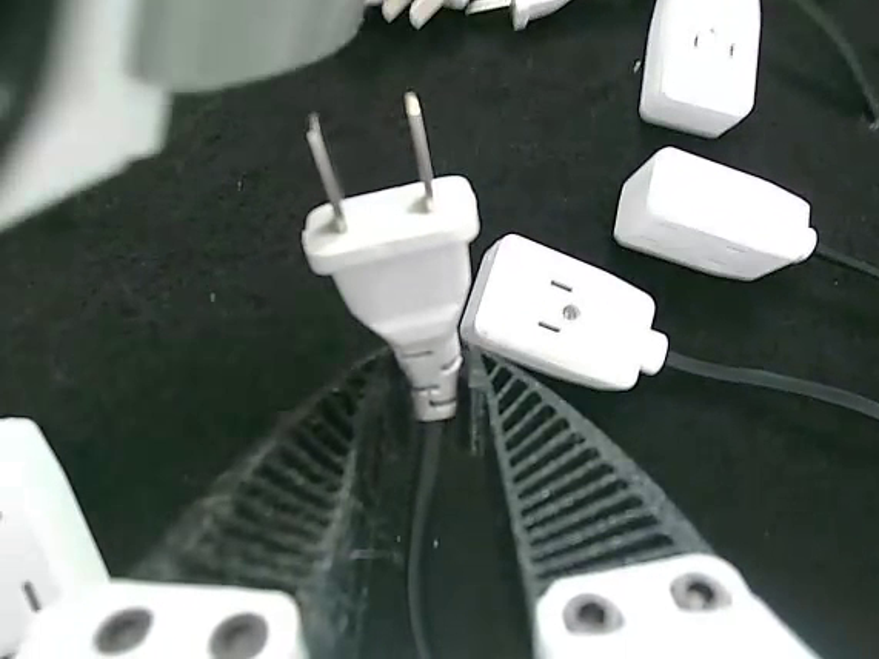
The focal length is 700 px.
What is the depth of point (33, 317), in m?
0.18
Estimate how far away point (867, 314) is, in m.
0.22
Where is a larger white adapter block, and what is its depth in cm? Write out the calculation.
Pixel: (705, 216)
Edge pixels: (622, 188), (812, 251)
Size in pixels = √((812 - 622)² + (251 - 188)²) = 200 px
Physical size ≈ 5.6 cm
Depth = focal length · physical size / size in pixels = 700 · 5.6 / 200 = 19.6 cm
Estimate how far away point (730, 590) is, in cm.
7.9
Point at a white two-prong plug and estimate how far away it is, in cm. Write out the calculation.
Pixel: (391, 247)
Edge pixels: (306, 249), (469, 259)
Size in pixels = √((469 - 306)² + (259 - 249)²) = 163 px
Physical size ≈ 2.5 cm
Depth = focal length · physical size / size in pixels = 700 · 2.5 / 163 = 10.7 cm
